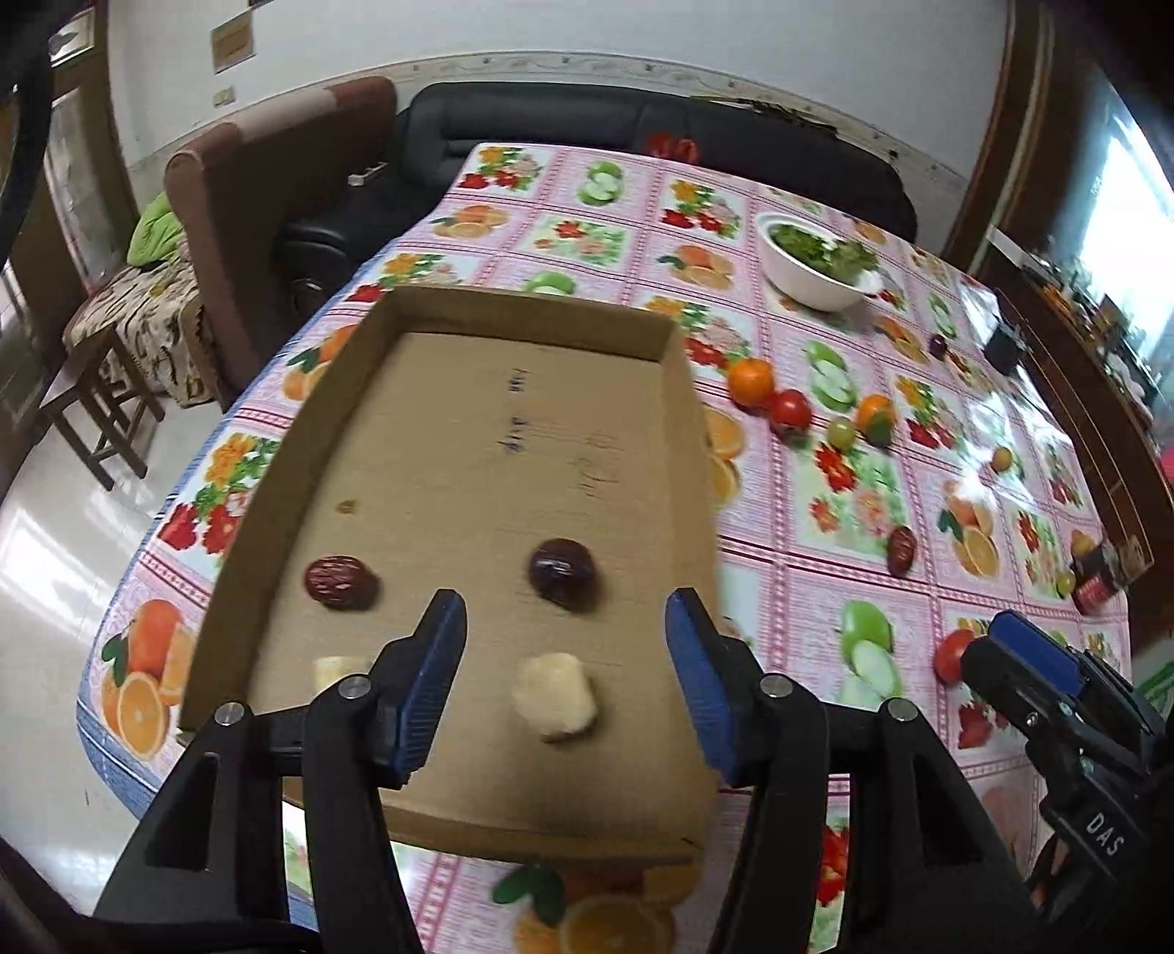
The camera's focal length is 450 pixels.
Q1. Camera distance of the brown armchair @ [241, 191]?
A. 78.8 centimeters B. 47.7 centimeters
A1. A

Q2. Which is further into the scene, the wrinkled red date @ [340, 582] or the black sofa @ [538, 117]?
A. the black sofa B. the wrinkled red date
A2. A

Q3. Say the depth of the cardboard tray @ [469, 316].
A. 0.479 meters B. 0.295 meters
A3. B

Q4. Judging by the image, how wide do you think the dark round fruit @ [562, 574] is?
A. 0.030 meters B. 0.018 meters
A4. A

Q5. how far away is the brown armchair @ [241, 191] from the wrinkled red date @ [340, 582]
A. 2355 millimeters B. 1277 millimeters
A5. B

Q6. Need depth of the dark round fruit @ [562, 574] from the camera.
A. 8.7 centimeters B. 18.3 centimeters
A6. B

